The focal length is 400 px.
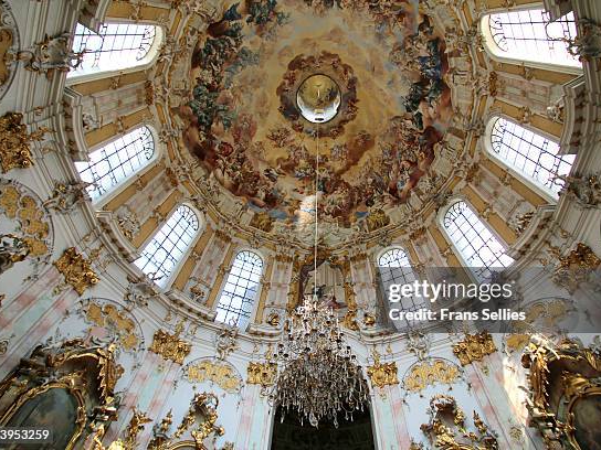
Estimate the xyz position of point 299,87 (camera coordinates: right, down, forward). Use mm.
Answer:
(-13, -7053, 20467)

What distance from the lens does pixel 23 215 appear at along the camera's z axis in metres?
9.50

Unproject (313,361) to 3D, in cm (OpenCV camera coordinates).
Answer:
(30, 310, 906)

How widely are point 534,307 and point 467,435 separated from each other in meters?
3.89

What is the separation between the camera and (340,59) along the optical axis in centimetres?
1963

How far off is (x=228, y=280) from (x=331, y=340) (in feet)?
24.4

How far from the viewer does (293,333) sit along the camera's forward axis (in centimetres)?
972

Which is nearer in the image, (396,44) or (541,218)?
(541,218)

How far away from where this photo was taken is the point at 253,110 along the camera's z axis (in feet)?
64.9

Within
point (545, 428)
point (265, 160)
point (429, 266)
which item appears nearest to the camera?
point (545, 428)

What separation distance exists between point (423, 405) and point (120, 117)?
12.9m

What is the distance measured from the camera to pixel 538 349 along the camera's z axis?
30.9 feet

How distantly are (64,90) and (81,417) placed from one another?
7776 mm

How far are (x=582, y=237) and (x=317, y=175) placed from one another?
12410 millimetres

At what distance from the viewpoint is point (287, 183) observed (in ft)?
66.4

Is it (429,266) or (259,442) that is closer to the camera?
(259,442)

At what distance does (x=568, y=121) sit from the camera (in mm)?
9844

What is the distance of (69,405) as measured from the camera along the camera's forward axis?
8.89 m

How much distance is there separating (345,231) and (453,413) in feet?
31.9

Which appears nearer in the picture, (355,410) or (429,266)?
(355,410)

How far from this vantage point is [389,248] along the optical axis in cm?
1726

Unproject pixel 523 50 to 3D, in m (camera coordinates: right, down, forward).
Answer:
(7.05, -5.54, 12.37)

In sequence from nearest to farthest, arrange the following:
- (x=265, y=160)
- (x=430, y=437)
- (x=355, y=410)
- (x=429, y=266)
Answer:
(x=430, y=437)
(x=355, y=410)
(x=429, y=266)
(x=265, y=160)
